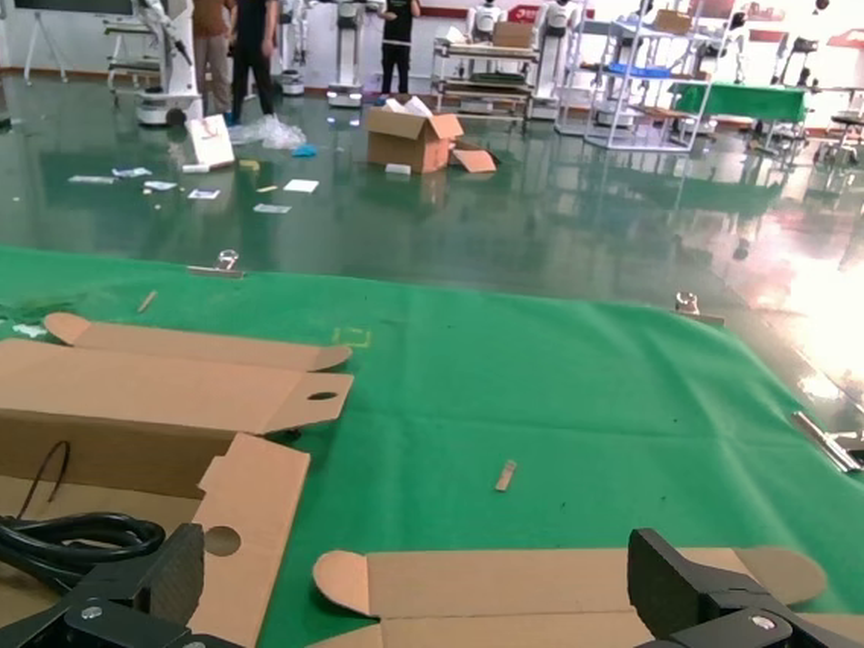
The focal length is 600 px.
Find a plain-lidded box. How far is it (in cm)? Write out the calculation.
Location: (416, 142)
Edge pixels: (368, 138), (448, 145)
Size in pixels = sqrt((448 - 368)^2 + (145 - 138)^2) = 80 px
Actual size ≈ 55.7 cm
Depth = focal length * actual size / size in pixels = 600 * 55.7 / 80 = 417.8 cm
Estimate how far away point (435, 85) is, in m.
5.57
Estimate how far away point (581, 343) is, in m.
0.64
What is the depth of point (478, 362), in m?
0.59
